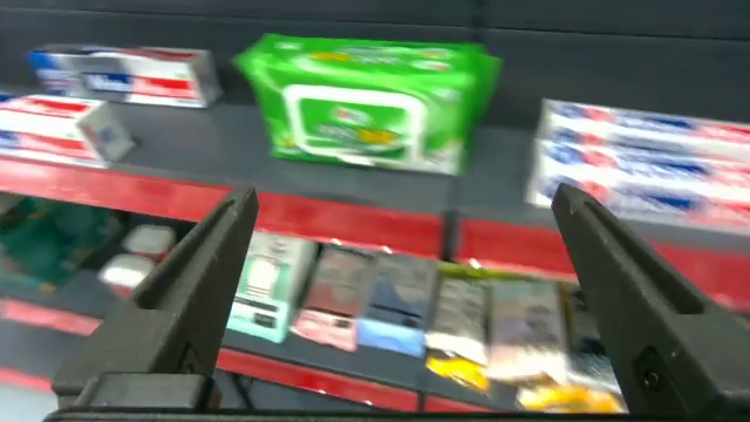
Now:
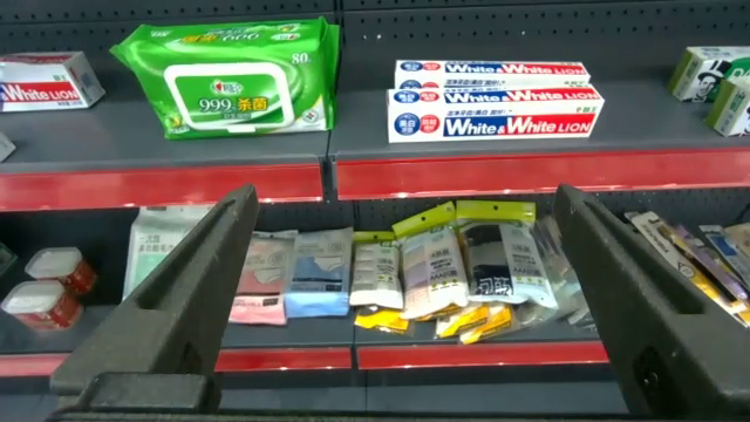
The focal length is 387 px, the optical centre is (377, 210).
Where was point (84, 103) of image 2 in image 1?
[202, 103]
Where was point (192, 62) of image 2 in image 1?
[318, 84]
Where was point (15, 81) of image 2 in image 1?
[141, 75]
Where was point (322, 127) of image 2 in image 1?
[448, 170]
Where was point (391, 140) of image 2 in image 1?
[529, 201]
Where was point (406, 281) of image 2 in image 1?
[492, 334]
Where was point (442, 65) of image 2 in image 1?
[613, 115]
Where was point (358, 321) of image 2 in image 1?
[430, 365]
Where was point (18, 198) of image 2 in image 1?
[125, 198]
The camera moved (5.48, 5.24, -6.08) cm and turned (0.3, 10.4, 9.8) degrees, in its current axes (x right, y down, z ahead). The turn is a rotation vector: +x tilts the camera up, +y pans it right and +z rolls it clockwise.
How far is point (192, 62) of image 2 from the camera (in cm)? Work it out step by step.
In image 1: (318, 84)
Lens distortion: small
With the camera's turn undone = (318, 84) rotated by (-0.3, -10.4, -9.8) degrees = (222, 99)
Shift in y = 99 − 62 = 37 px
Pixels from centre = 99 − 210 = -111 px
Depth = (focal length × move down − pixels from centre × move ahead) / shift = (387 × 5.24 − (-111) × (-6.08)) / 37 = (2027.88 − 674.88) / 37 = 1353 / 37 = 36.6 cm
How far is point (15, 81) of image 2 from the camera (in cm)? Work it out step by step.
In image 1: (141, 75)
Lens distortion: small
With the camera's turn undone = (141, 75) rotated by (-0.3, -10.4, -9.8) degrees = (8, 112)
Shift in y = 112 − 81 = 31 px
Pixels from centre = 112 − 210 = -98 px
Depth = (focal length × move down − pixels from centre × move ahead) / shift = (387 × 5.24 − (-98) × (-6.08)) / 31 = (2027.88 − 595.84) / 31 = 1432.04 / 31 = 46.2 cm
